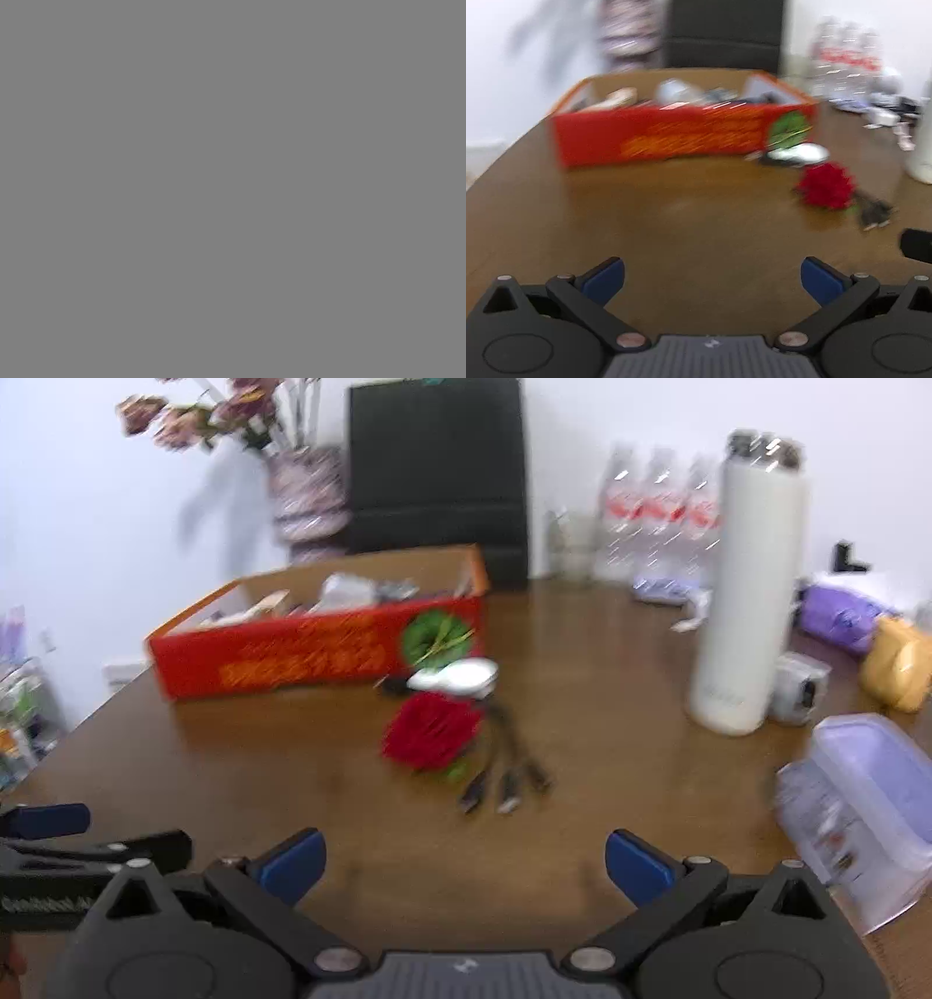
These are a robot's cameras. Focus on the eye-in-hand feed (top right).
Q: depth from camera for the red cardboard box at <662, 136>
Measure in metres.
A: 0.309 metres
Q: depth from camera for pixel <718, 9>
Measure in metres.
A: 0.486 metres
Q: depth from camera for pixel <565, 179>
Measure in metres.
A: 0.298 metres
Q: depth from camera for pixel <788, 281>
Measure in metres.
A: 0.190 metres
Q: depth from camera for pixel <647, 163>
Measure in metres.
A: 0.328 metres
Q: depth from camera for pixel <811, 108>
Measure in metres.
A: 0.325 metres
